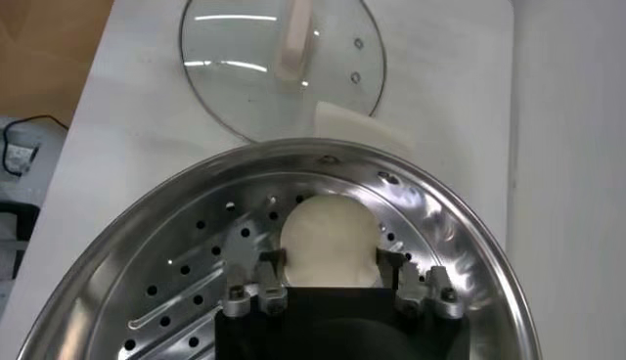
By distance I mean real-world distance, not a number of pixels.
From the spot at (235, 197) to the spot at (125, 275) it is 9.6 cm.
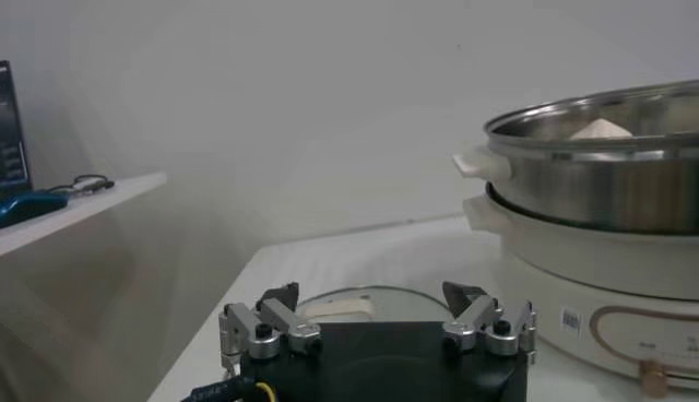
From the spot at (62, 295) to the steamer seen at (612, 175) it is 113.9 cm.
